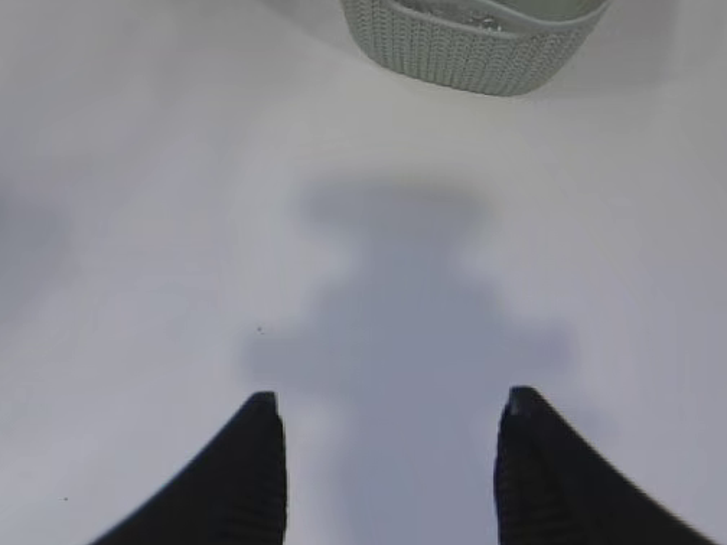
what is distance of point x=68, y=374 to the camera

About 37.2 cm from the camera.

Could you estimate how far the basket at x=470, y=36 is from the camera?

It's roughly 35.8 cm from the lens.

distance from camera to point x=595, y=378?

Estimated at 37.1 cm.

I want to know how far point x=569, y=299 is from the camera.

Its depth is about 38.4 cm.

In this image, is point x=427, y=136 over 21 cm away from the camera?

Yep.

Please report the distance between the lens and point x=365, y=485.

Its depth is about 35.4 cm.

